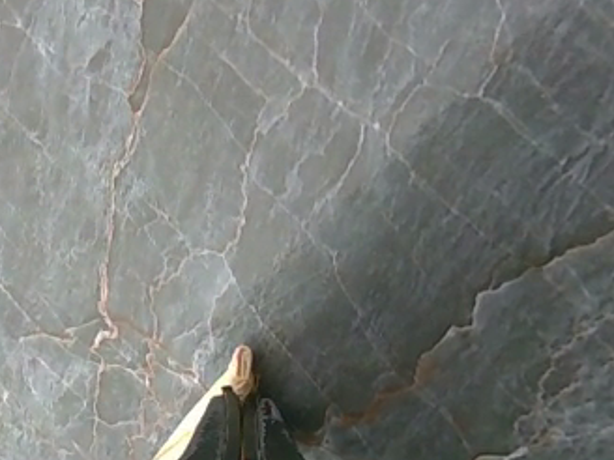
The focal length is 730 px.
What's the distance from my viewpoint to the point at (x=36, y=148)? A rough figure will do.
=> Close to 18 centimeters.
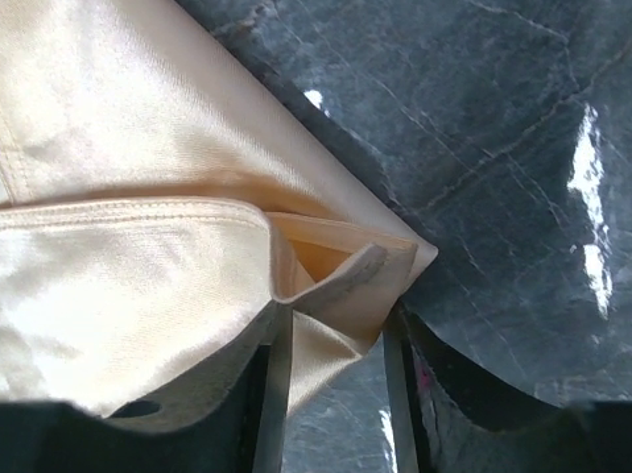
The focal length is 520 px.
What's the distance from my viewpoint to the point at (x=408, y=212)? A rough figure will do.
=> Close to 14 centimeters.
